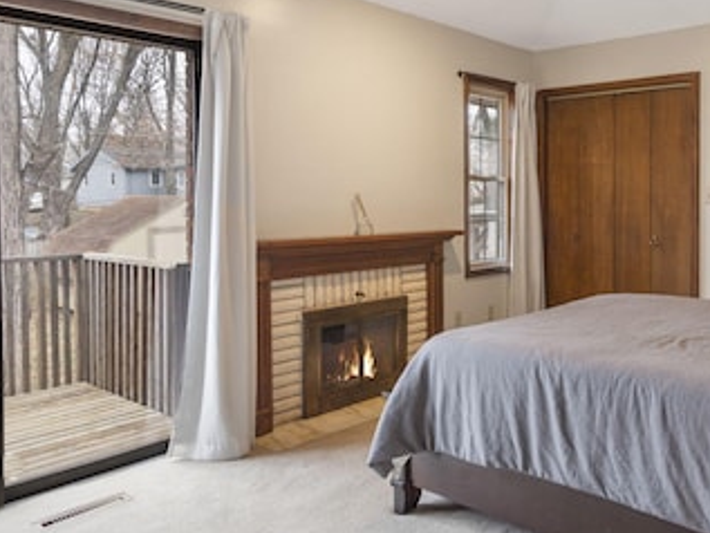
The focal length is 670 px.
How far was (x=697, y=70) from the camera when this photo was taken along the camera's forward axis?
414 cm

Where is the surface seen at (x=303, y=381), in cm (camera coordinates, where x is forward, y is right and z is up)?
(398, -26, -65)

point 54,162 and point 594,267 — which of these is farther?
point 594,267

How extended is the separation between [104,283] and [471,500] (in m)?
2.83

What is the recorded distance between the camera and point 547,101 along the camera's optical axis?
5.15 metres

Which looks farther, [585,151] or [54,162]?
[585,151]

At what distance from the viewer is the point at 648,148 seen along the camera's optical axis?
4.51 meters

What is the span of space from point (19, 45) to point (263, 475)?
2364 millimetres

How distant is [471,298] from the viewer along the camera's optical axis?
197 inches

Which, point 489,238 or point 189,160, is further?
point 489,238

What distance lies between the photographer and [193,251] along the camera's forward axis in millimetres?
3486

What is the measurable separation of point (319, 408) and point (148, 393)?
3.35 feet

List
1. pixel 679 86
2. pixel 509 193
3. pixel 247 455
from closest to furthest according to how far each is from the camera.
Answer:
pixel 247 455
pixel 679 86
pixel 509 193

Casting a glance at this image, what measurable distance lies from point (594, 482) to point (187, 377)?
211 centimetres

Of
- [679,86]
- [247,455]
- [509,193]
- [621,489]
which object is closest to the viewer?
[621,489]

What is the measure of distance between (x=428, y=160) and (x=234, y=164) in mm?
1618

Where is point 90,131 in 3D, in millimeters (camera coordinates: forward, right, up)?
(3844, -1387, 745)

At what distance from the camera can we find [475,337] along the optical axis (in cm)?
258

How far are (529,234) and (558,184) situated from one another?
0.47 m

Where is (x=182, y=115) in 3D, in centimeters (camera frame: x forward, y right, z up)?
(365, -88, 80)

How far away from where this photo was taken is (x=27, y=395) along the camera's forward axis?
4.47 metres

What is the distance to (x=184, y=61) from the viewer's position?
11.7 feet

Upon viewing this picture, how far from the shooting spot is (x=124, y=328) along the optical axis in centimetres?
437
